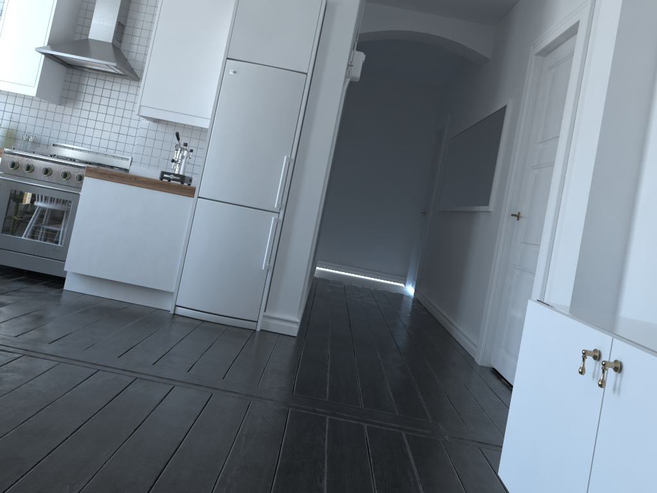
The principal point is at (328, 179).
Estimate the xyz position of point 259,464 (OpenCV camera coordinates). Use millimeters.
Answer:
(-237, 980, 1942)

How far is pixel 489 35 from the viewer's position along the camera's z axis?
5859mm

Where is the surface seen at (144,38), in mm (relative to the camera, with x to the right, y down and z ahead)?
(-1574, -1206, 4836)

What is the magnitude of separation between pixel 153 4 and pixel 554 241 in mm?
3723

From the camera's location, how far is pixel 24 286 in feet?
12.5

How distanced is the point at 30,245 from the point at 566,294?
11.7 feet

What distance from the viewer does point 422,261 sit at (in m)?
7.43

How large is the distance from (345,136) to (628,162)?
21.2 ft

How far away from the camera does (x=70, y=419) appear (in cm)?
200

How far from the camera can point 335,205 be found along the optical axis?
28.8ft

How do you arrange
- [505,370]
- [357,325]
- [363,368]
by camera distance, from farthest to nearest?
[357,325], [505,370], [363,368]

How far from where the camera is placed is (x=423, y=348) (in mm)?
4321

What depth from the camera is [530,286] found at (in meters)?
3.66

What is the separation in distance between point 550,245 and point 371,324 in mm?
2056

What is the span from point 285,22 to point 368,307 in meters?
3.12

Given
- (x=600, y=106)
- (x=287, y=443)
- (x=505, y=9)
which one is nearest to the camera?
(x=287, y=443)

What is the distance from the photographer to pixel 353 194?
879 cm

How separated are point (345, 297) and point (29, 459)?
4.65m

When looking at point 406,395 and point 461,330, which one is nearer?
point 406,395

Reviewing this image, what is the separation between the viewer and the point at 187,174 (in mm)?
4623

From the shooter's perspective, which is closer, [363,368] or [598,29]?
[598,29]

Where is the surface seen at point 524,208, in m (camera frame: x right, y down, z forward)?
(1.41, 0.21, 4.07)

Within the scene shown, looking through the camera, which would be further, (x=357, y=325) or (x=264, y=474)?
(x=357, y=325)
